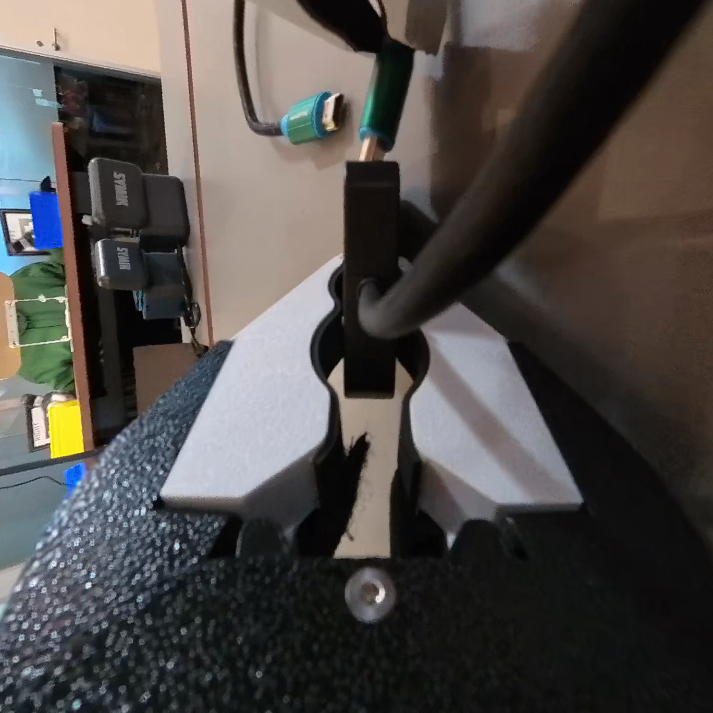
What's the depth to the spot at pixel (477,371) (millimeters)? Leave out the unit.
88
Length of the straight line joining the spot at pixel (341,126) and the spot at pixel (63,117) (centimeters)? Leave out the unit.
414.4
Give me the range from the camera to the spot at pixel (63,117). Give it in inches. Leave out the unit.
123.1
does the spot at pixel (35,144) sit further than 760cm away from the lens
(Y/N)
N
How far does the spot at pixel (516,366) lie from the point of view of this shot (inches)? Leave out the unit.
3.5
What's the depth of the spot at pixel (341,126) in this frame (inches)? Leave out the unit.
6.7
